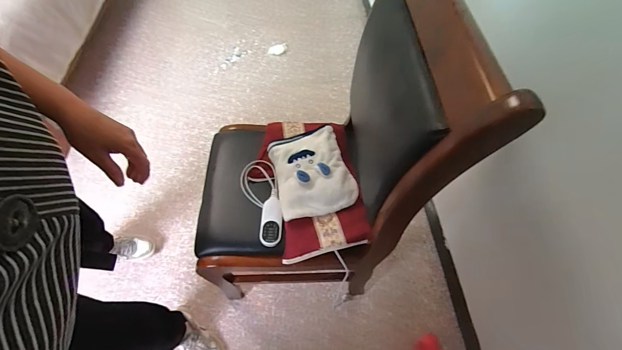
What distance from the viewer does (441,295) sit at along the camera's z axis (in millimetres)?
1050

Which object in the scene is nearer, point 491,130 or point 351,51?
point 491,130

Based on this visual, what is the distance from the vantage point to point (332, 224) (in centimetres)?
70.3

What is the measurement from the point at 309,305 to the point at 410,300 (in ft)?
1.143

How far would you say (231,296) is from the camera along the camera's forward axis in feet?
3.468

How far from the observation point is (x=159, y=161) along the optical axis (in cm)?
135.2

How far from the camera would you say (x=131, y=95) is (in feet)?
5.133

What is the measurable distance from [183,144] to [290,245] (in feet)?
3.095

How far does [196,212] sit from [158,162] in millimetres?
318

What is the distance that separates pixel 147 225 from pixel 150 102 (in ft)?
2.151

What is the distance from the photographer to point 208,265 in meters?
0.714

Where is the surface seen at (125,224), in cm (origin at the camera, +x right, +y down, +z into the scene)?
(-74.4, 20.0, 121.2)

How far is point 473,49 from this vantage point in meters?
0.378

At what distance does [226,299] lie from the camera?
3.452 feet

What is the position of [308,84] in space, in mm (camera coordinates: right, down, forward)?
(-12, -466, 1549)

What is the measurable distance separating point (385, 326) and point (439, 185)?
0.769 meters

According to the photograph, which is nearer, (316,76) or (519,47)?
(519,47)

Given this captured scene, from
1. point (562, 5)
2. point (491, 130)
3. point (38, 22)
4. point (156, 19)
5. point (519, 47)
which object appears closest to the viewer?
point (491, 130)

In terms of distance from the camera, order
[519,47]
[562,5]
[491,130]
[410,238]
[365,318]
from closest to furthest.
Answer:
[491,130] → [562,5] → [519,47] → [365,318] → [410,238]

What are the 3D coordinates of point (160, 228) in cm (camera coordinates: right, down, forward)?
(-59.4, 20.9, 119.0)

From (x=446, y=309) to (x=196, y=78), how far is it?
1.554m

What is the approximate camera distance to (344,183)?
71.8 cm
